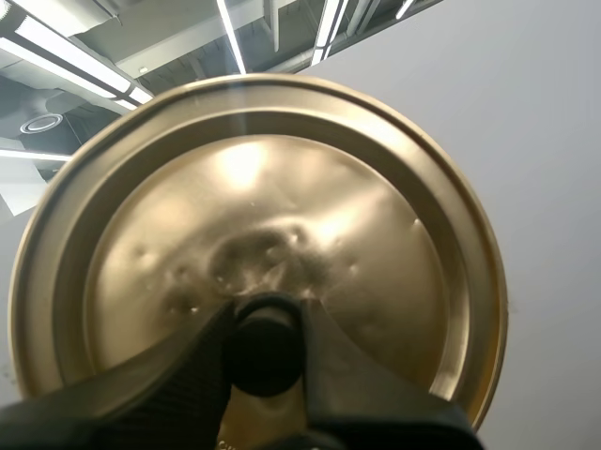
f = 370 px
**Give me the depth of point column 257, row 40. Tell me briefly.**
From the viewpoint of this photo, point column 257, row 40 is 2.848 m away.

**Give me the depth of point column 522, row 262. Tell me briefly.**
From the viewpoint of this photo, point column 522, row 262 is 0.401 m away.

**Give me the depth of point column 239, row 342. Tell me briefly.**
From the viewpoint of this photo, point column 239, row 342 is 0.110 m away.

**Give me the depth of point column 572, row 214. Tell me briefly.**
From the viewpoint of this photo, point column 572, row 214 is 0.399 m away.

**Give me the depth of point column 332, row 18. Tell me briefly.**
From the viewpoint of this photo, point column 332, row 18 is 1.779 m away.

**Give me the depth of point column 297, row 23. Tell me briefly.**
From the viewpoint of this photo, point column 297, row 23 is 2.832 m away.

